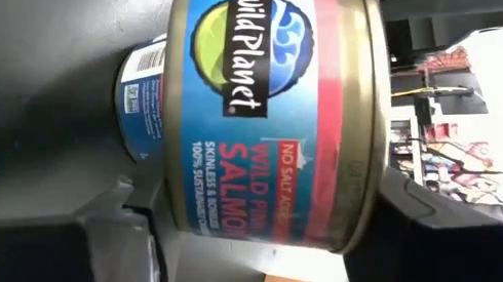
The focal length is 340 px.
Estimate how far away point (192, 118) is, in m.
0.068
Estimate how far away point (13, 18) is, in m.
0.129
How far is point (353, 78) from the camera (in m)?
0.063
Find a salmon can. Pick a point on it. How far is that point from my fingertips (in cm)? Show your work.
Where the fingertips would meet: at (249, 155), depth ≈ 10.9 cm
Salmon can: at (276, 73), depth ≈ 6.6 cm
Ahead = object depth - fingertip depth = 6.6 - 10.9 = -4.3 cm
Right of the fingertips ≈ 0.1 cm
Down from the fingertips ≈ -2.4 cm
Straight-line distance = √(ahead² + right² + down²) = √((-4.3)² + 0.1² + (-2.4)²) = 4.9 cm
